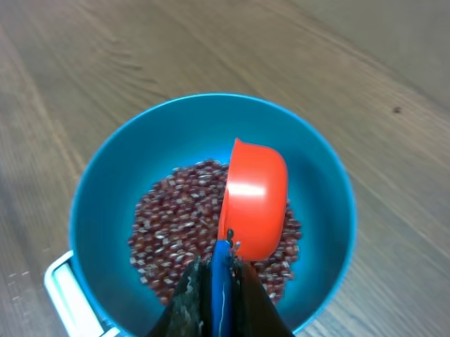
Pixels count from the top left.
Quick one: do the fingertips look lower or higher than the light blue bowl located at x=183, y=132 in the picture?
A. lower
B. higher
A. lower
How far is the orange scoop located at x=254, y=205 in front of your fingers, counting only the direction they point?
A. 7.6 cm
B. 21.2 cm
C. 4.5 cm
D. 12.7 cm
C. 4.5 cm
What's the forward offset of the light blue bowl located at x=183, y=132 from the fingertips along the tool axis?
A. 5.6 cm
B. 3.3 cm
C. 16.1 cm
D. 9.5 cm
C. 16.1 cm
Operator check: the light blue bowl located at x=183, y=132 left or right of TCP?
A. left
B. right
A. left
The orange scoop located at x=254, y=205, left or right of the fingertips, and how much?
right by 1.1 cm
